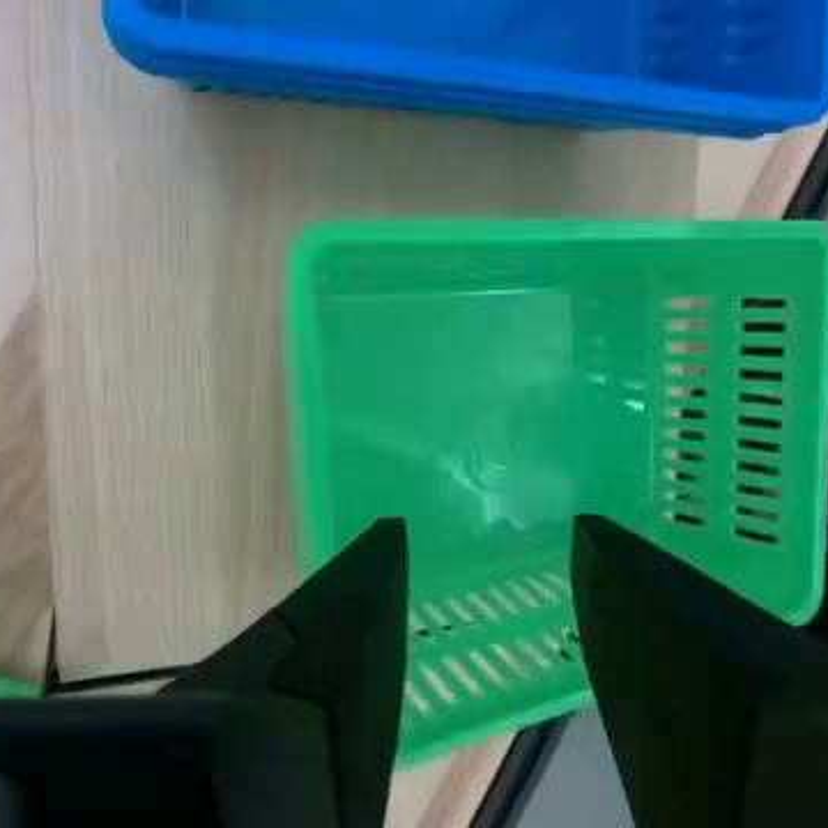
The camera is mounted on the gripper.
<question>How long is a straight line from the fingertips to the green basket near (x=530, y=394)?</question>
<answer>~13.3 centimeters</answer>
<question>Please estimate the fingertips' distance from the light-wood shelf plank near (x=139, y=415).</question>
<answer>~12.0 centimeters</answer>
